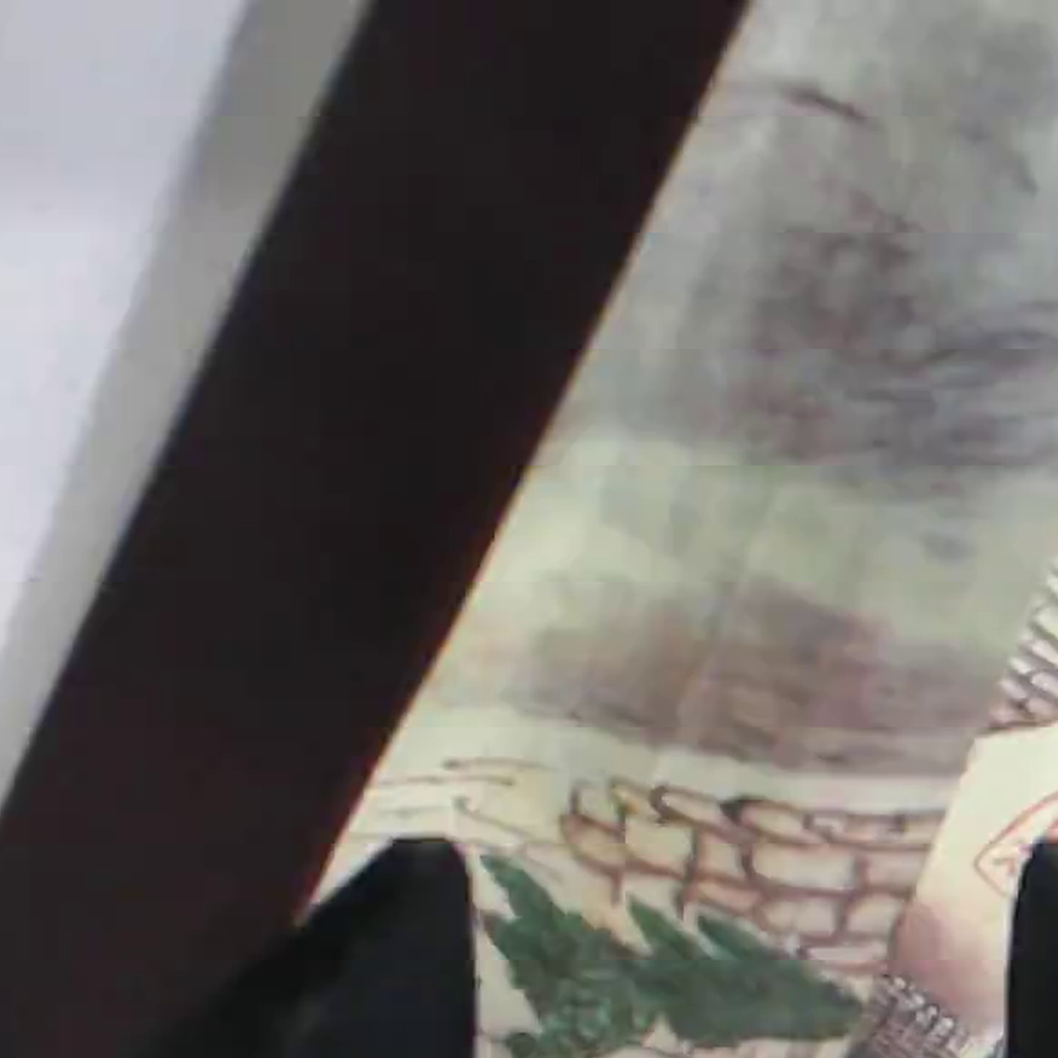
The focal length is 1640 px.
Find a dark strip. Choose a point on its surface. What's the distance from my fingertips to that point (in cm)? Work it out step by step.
Where the fingertips would meet: at (741, 963), depth ~ 12.1 cm
Dark strip: at (504, 115), depth ~ 10.8 cm
Forward = object depth - fingertip depth = 10.8 - 12.1 = -1.3 cm
Right of the fingertips ~ -1.5 cm
Down from the fingertips ~ -5.9 cm
Total distance = sqrt(forward**2 + right**2 + down**2) = sqrt((-1.3)**2 + (-1.5)**2 + (-5.9)**2) = 6.2 cm
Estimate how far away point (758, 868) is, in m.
0.13
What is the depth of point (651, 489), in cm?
12.3
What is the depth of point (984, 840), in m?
0.17
